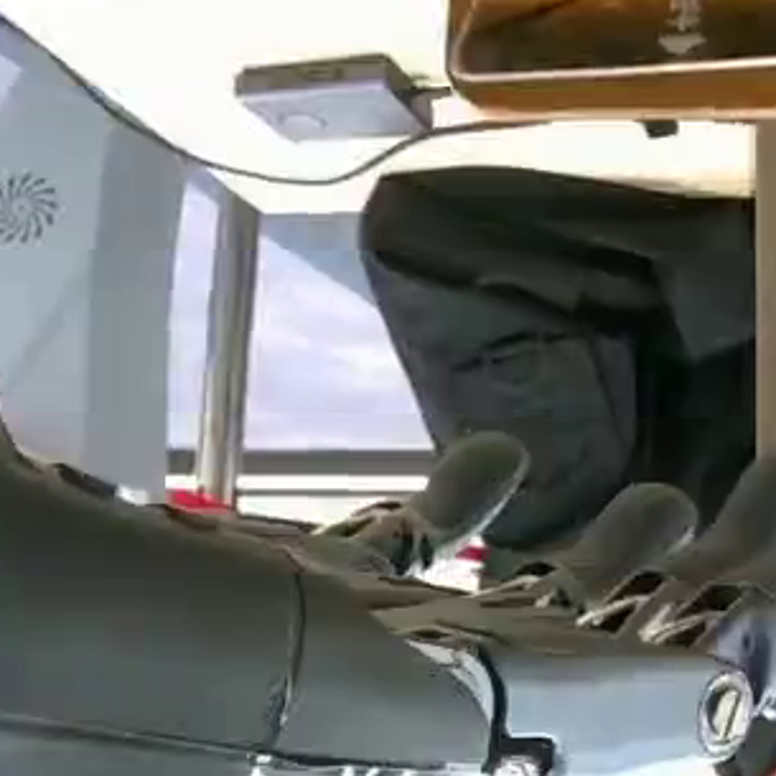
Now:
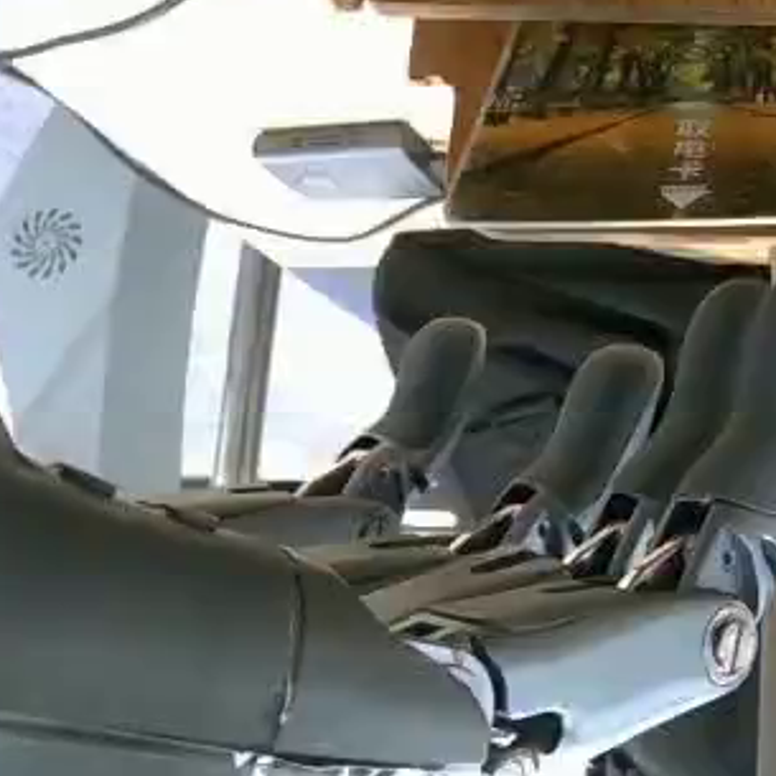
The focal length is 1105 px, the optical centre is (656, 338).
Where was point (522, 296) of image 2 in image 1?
[511, 234]
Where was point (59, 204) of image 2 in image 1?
[33, 168]
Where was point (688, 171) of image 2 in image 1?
[684, 24]
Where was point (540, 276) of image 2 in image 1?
[525, 212]
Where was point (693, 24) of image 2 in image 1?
out of view
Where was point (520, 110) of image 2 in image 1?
out of view
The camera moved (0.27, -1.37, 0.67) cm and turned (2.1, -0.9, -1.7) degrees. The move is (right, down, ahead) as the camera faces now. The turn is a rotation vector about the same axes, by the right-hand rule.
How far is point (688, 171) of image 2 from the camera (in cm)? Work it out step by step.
Same point in image 1: (684, 24)
Lens distortion: small
With the camera's turn undone = (684, 24) rotated by (-2.1, 0.9, 1.7) degrees = (710, 68)
Shift in y = 68 - 171 = -103 px
Pixels from centre = 68 - 338 = -270 px
Depth = (focal length · move down - pixels from centre · move ahead) / shift = (1105 · (-1.37) - (-270) · 0.67) / (-103) = (-1513.85 - (-180.9)) / (-103) = -1332.95 / (-103) = 12.9 cm
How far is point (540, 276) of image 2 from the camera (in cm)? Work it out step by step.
Same point in image 1: (525, 212)
Lens distortion: small
With the camera's turn undone = (525, 212) rotated by (-2.1, 0.9, 1.7) degrees = (546, 250)
Shift in y = 250 - 276 = -26 px
Pixels from centre = 250 - 338 = -88 px
Depth = (focal length · move down - pixels from centre · move ahead) / shift = (1105 · (-1.37) - (-88) · 0.67) / (-26) = (-1513.85 - (-58.96)) / (-26) = -1454.89 / (-26) = 56.0 cm
